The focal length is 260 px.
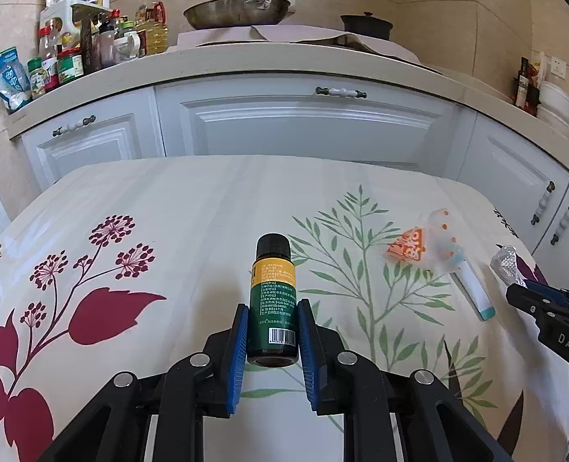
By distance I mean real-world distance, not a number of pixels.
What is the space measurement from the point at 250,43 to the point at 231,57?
0.05m

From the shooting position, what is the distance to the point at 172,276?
178 millimetres

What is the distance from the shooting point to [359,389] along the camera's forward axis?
0.06 meters

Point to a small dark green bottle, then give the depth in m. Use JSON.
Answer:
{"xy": [272, 297], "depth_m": 0.111}

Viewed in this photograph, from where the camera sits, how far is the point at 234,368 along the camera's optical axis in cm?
7.2

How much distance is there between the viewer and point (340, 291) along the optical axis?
17.5cm

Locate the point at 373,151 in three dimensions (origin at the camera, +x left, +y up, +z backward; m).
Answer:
(-0.231, 0.207, -0.612)

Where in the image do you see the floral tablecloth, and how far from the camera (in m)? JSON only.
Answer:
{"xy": [169, 218], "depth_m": 0.236}

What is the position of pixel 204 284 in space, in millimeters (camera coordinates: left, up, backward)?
(57, -38, -175)

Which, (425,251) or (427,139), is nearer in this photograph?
(425,251)

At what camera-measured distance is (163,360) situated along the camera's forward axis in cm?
12.6

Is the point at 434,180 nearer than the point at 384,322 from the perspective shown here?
No

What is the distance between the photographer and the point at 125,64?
0.34 m

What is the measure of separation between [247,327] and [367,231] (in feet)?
0.54

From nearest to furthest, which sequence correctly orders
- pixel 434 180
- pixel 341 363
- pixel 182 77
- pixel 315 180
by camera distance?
pixel 341 363 → pixel 315 180 → pixel 434 180 → pixel 182 77

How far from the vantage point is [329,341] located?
0.09 meters

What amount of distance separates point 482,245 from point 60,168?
0.80 meters

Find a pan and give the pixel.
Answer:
(240, 11)

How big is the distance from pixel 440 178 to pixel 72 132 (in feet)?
2.38

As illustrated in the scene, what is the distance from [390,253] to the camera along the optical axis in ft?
0.68
